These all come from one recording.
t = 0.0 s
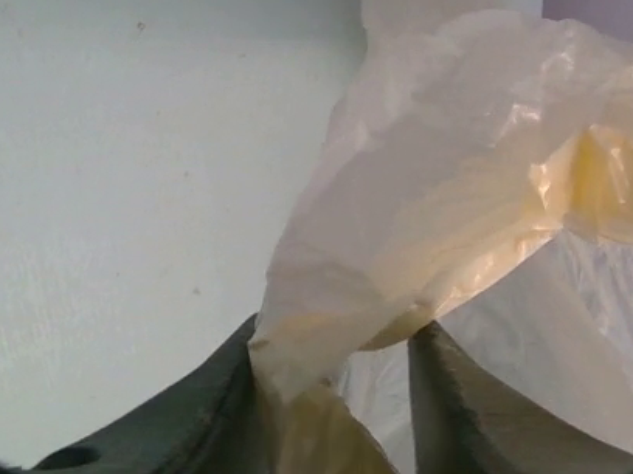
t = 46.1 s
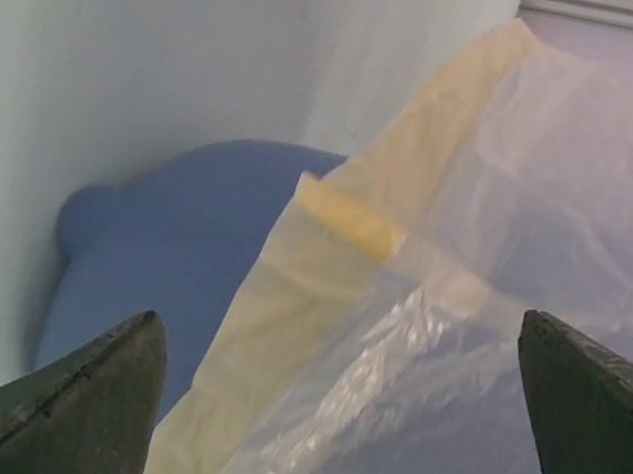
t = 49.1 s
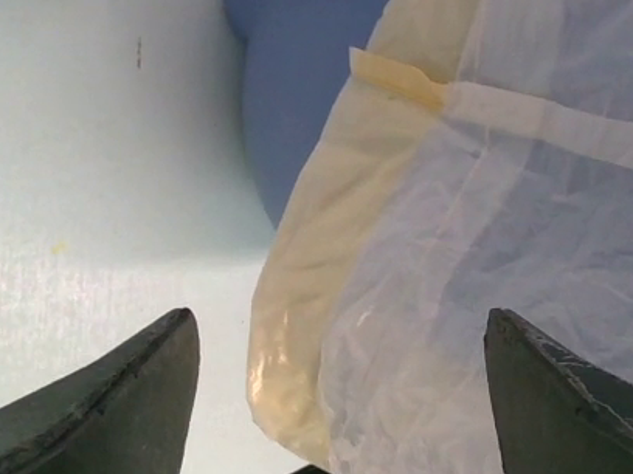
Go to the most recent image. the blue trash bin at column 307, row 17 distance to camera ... 0.222 meters.
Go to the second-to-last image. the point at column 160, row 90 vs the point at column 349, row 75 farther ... The point at column 349, row 75.
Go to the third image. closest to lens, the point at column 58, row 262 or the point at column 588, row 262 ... The point at column 588, row 262.
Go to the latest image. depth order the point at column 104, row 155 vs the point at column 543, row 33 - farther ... The point at column 104, row 155.
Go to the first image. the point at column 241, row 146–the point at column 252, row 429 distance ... 0.330 meters.
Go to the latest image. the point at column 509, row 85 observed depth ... 0.150 meters.
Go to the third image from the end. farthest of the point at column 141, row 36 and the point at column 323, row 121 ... The point at column 323, row 121.
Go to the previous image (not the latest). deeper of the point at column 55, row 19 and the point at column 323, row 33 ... The point at column 323, row 33.
